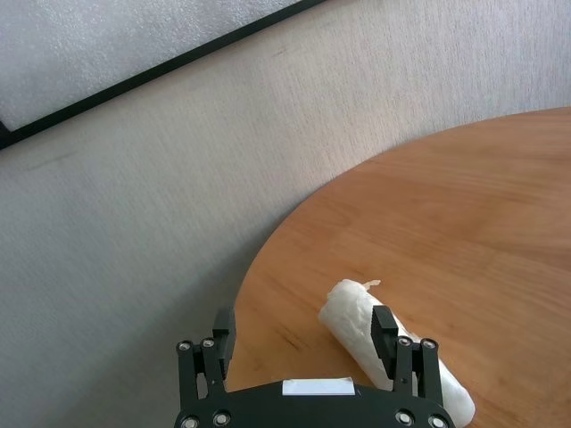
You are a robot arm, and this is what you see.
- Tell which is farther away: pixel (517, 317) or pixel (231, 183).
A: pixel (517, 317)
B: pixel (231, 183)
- B
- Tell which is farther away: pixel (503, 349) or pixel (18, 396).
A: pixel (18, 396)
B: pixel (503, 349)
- A
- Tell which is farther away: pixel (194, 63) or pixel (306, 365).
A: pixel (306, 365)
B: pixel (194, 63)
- B
